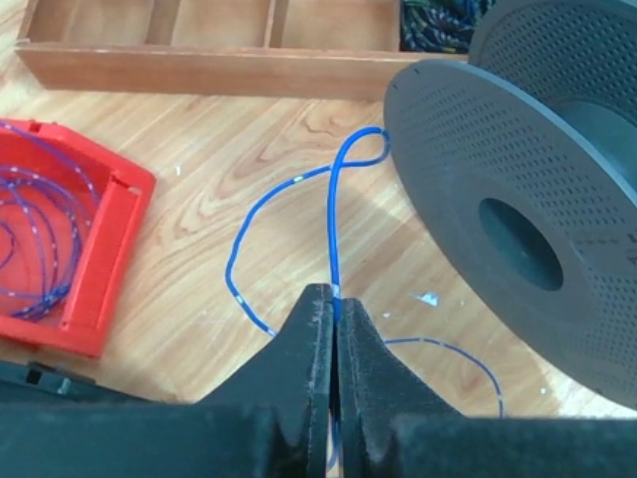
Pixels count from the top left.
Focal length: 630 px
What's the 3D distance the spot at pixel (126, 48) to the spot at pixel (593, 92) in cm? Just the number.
30.4

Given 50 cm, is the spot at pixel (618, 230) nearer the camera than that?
yes

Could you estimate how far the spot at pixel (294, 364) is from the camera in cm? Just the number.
9.8

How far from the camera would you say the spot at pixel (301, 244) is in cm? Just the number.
41.5

